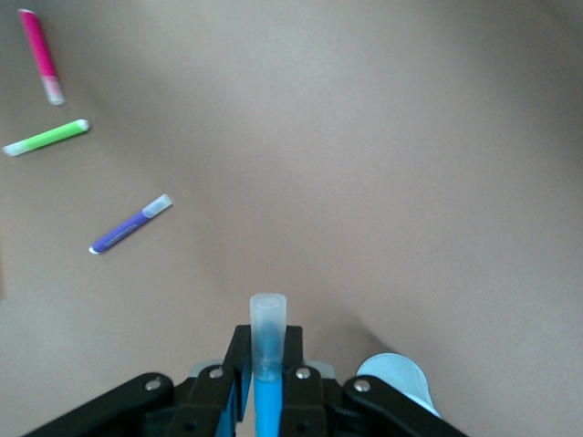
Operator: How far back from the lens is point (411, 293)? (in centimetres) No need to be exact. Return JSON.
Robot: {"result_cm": 39}
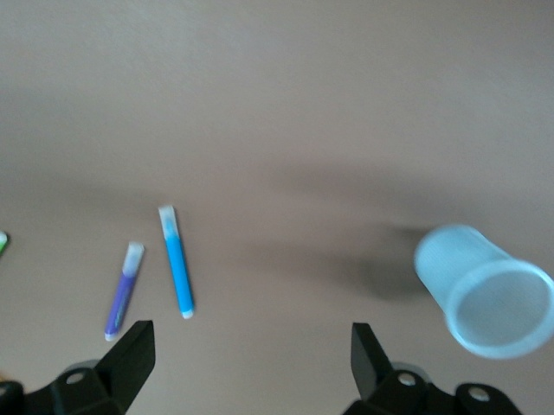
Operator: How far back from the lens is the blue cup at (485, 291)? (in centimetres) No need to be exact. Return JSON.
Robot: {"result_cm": 35}
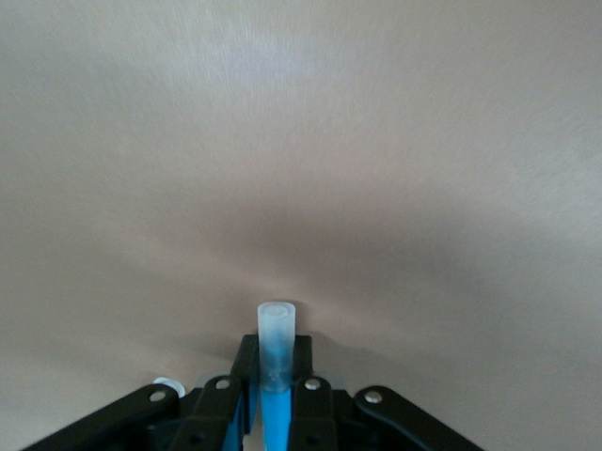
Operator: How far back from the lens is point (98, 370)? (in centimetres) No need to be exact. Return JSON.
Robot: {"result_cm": 17}
